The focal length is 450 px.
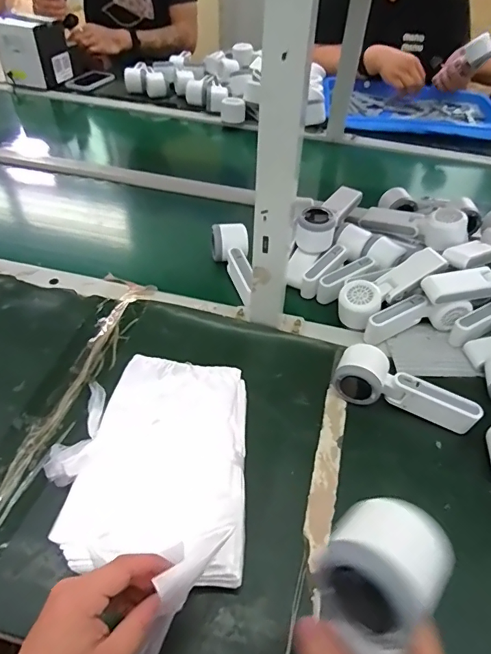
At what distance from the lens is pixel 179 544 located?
1.171 feet

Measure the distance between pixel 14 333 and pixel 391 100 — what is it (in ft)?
3.824

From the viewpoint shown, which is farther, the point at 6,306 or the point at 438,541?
the point at 6,306

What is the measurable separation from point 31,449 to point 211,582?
0.246 m

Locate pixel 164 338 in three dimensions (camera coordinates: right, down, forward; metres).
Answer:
(-0.107, 0.016, 0.596)

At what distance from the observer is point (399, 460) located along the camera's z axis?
492 mm

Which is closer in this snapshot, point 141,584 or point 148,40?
point 141,584

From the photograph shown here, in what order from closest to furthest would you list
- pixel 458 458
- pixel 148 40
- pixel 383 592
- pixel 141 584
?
pixel 383 592, pixel 141 584, pixel 458 458, pixel 148 40

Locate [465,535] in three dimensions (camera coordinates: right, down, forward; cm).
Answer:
(22.0, 20.9, 43.2)

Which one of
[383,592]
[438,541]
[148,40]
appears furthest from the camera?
[148,40]

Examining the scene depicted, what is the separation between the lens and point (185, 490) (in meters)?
0.404

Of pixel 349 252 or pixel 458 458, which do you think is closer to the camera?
pixel 458 458

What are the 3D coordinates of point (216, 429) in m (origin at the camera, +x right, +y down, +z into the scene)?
(-0.030, 0.107, 0.463)

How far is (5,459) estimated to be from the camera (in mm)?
482

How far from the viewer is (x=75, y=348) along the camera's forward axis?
0.595 m

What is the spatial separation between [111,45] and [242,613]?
5.026 feet

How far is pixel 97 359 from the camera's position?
0.572m

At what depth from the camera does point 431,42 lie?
4.487 feet

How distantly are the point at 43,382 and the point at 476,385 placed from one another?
0.548m

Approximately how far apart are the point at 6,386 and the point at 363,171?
1063mm

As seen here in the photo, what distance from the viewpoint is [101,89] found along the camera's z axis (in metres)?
1.298

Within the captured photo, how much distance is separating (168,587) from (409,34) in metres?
1.597

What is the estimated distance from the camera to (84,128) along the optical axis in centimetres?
141.3
